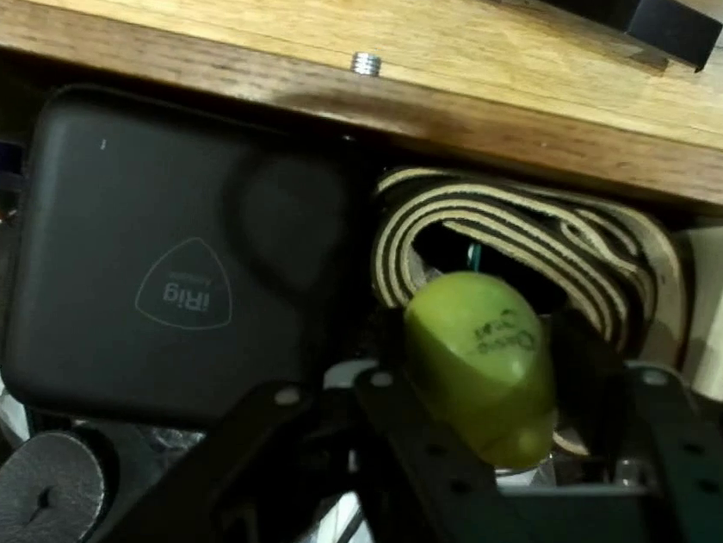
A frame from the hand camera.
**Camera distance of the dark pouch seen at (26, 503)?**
Approximately 25.6 cm.

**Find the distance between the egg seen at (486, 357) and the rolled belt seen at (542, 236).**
Estimated: 9.9 cm.

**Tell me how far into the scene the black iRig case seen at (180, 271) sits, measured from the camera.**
Approximately 22.1 cm.

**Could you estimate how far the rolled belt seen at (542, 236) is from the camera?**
Roughly 23.8 cm from the viewpoint.

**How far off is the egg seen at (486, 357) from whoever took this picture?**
Approximately 15.2 cm.

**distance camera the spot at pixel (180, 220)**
I'd say 22.0 cm.

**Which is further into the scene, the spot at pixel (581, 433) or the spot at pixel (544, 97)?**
I think the spot at pixel (544, 97).

